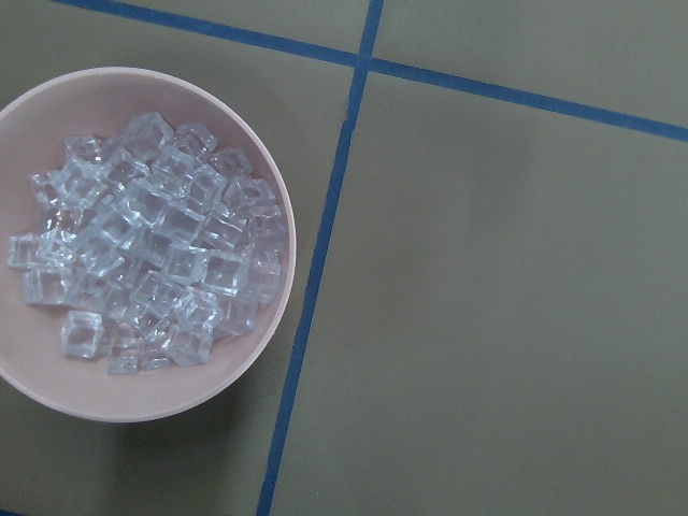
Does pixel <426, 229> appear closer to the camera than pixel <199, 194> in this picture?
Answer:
No
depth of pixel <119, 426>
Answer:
38 cm
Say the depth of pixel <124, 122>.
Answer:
33 cm
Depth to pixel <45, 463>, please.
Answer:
38 cm
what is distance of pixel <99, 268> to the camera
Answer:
33 cm
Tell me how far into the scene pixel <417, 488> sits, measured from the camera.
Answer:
39 cm
